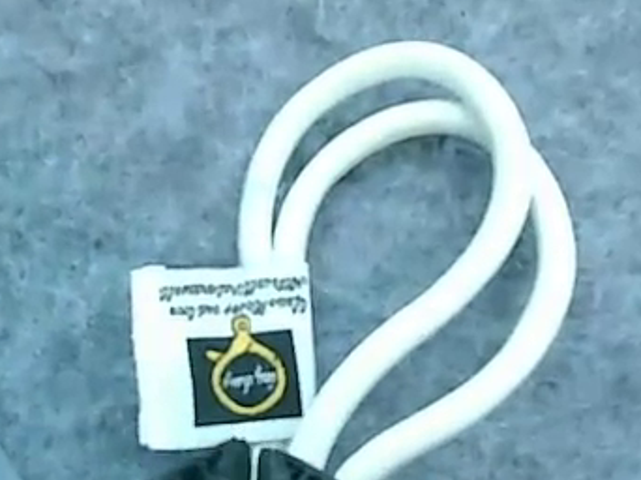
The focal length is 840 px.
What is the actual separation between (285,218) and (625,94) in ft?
0.20

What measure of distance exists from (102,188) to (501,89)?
7.0cm

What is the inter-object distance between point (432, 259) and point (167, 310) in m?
0.04

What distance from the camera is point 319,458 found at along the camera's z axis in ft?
0.43

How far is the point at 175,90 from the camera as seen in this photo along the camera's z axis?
0.15 meters

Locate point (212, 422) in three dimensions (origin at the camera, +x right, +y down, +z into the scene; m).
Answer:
(-0.017, 0.030, 0.135)

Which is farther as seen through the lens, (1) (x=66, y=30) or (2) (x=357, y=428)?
(1) (x=66, y=30)

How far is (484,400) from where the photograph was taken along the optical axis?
0.418 ft

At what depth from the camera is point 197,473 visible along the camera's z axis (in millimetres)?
117

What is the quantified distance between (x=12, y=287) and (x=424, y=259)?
0.07 meters

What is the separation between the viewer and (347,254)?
5.62 inches

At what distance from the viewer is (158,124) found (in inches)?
5.98

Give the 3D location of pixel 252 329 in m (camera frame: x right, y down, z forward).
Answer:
(-0.011, 0.015, 0.137)

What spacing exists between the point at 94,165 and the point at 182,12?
0.03 meters

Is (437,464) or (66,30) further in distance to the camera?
(66,30)

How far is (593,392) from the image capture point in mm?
133

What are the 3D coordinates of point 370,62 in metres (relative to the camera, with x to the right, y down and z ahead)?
(0.008, -0.030, 0.145)

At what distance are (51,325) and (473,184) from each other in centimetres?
7.6

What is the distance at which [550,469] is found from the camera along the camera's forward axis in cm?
13.1

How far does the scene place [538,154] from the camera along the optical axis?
5.62 inches
